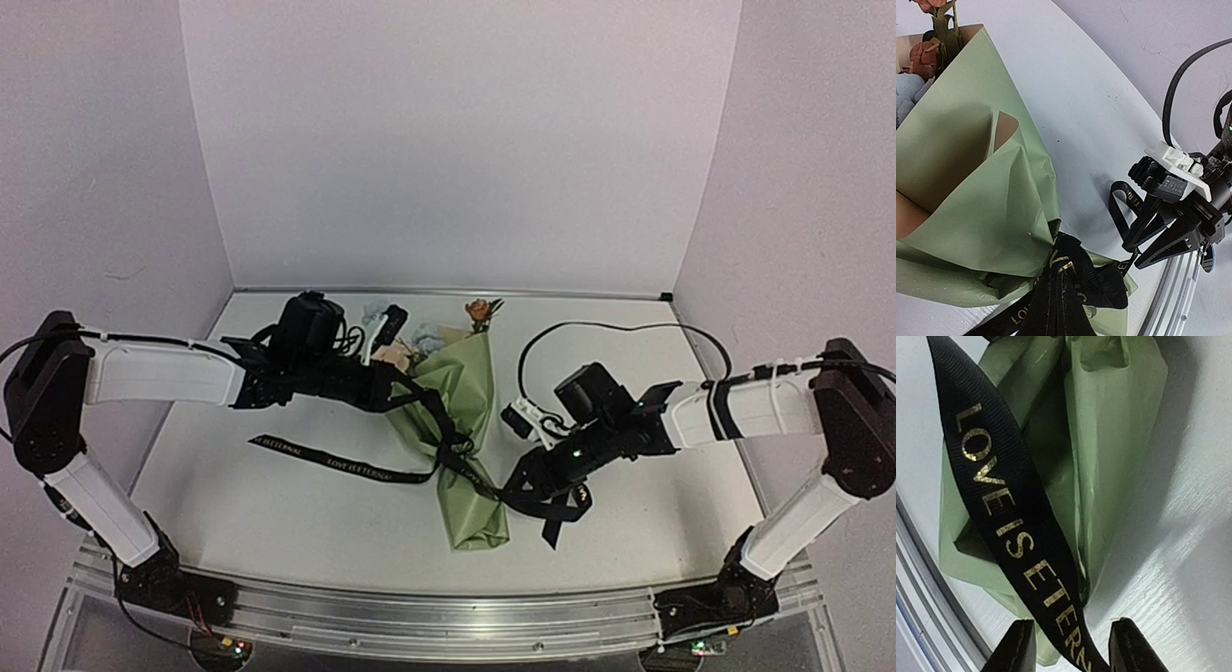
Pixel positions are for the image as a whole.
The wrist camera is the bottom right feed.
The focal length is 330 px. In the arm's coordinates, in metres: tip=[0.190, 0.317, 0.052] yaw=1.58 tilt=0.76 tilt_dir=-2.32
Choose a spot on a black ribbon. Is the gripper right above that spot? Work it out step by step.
Black ribbon: at (1001, 515)
Going straight down, the gripper lands at: (1147, 583)
Offset right in the picture ≈ -0.015 m
Offset up in the picture ≈ 0.037 m
Picture right, in the arm's axes = (cos(yaw), sin(yaw)) = (cos(1.58), sin(1.58)) = (-0.009, 1.000)
Picture up, in the arm's axes = (-sin(yaw), cos(yaw)) = (-1.000, -0.009)
Move = offset right × picture right + offset up × picture up = -0.015 × (-0.009, 1.000) + 0.037 × (-1.000, -0.009) = (-0.037, -0.015) m
Goal = tip + move = (0.190, 0.317) + (-0.037, -0.015) = (0.153, 0.302) m
Length of the move = √((-0.037)² + (-0.015)²) = 0.040 m
Lined up (within 0.02 m)? 0.040 ≥ 0.02, so no
